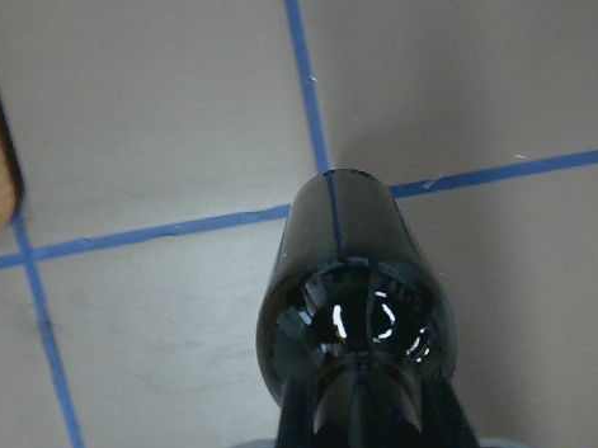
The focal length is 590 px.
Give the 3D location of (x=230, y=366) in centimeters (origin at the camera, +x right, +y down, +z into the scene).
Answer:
(-5.4, 11.3, 47.4)

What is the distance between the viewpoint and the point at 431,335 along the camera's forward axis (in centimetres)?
18.9

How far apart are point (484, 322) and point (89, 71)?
1.162 feet

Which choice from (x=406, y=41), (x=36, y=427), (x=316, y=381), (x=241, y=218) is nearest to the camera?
(x=316, y=381)

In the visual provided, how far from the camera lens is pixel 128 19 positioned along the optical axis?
0.429m

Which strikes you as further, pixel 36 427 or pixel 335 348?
pixel 36 427

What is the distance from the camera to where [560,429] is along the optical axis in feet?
1.519

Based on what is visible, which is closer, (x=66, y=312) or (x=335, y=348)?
(x=335, y=348)

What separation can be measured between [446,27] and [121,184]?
0.269 m

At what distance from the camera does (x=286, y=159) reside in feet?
1.442

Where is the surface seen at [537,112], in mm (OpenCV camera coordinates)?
(174, -81, 418)

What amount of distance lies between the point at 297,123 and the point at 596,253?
0.802 ft

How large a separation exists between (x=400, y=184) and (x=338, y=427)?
31.4cm

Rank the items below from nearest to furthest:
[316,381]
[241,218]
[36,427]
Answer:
[316,381], [241,218], [36,427]

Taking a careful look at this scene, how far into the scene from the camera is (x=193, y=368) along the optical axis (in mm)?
477

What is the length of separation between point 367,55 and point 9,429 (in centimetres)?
41.8

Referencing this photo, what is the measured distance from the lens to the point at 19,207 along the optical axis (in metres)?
0.463

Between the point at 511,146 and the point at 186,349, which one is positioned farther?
the point at 186,349

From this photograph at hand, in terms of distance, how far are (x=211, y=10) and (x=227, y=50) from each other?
0.030 meters

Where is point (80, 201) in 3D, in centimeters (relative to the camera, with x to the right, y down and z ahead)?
(-16.8, -1.8, 45.8)

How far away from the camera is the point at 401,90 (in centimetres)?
42.3

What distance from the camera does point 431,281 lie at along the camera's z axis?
19.8 centimetres

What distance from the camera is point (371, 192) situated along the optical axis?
29.2 cm
